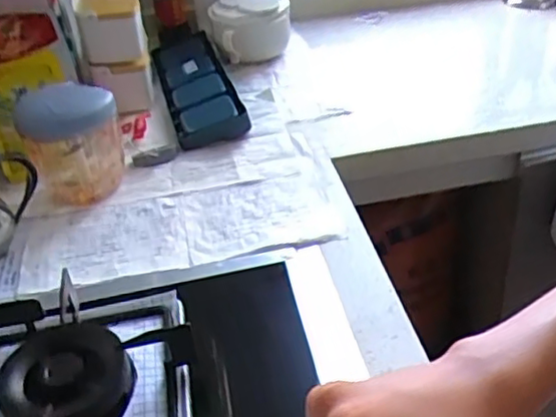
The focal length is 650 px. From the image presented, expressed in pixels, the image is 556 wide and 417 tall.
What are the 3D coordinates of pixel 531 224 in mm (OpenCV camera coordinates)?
(432, 26, 1080)

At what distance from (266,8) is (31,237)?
1.896ft

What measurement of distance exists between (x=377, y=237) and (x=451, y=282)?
27.3 cm

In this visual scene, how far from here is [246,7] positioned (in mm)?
1168

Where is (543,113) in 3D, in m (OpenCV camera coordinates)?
(0.580, -0.207, 1.388)

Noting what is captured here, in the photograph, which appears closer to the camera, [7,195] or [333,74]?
[7,195]

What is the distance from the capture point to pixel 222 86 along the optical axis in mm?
1050

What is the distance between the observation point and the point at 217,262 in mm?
739

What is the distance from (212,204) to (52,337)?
28.8cm

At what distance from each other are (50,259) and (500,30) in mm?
1093

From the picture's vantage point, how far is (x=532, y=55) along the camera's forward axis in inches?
54.22

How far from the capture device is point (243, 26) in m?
1.152

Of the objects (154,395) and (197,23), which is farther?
(197,23)

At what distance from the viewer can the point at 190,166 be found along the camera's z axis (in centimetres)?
92.1

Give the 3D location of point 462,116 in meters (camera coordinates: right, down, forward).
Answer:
(0.392, -0.195, 1.363)

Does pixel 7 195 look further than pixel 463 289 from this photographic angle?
No

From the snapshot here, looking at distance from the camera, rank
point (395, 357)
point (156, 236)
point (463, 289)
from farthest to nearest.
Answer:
point (463, 289) → point (156, 236) → point (395, 357)

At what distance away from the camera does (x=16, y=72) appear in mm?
876

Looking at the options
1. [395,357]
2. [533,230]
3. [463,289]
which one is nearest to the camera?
[395,357]

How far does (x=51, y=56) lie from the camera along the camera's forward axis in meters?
0.905

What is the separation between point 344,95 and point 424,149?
1.364ft

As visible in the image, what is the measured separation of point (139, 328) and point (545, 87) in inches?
42.95

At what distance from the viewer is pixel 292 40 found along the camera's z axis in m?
1.247
